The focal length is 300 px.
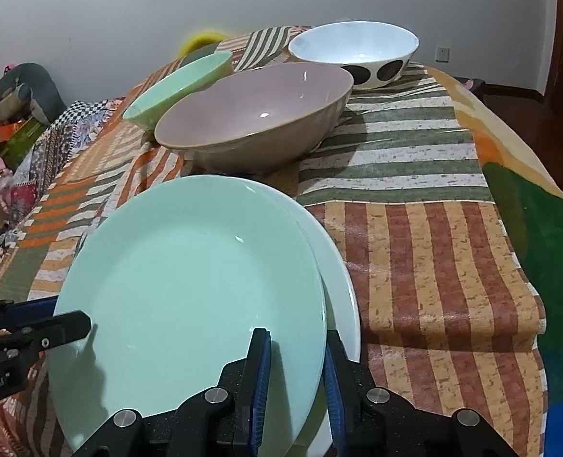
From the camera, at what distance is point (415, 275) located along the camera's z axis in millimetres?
138

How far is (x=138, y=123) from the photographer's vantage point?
0.910 feet

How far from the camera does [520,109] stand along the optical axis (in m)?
1.316

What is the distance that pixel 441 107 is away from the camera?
0.686 ft

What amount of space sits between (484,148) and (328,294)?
6.98 inches

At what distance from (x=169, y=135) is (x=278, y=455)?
219 mm

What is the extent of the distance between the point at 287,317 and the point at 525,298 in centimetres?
11.5

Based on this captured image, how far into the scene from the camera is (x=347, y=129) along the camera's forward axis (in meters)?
0.228

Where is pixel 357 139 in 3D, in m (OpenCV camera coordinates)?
(0.056, -0.069, 0.214)

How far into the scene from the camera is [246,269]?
146 mm

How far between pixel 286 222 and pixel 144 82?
0.809 meters

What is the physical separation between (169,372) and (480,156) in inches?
9.66

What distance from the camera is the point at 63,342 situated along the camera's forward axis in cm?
12.9

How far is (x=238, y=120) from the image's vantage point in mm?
259

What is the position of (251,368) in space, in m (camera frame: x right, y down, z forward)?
(-0.010, 0.044, 0.087)

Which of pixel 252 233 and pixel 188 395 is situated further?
pixel 252 233

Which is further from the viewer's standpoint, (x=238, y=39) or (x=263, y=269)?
(x=238, y=39)

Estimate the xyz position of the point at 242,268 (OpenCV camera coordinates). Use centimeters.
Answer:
(-2.0, 2.0, 14.8)

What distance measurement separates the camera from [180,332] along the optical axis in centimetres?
14.0

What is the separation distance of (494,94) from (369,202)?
6.708 feet

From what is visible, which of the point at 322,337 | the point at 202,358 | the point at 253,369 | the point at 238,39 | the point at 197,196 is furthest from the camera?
the point at 238,39

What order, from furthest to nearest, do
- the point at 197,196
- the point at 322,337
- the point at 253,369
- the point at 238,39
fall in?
the point at 238,39 > the point at 197,196 > the point at 322,337 > the point at 253,369

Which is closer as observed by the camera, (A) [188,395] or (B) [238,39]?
(A) [188,395]
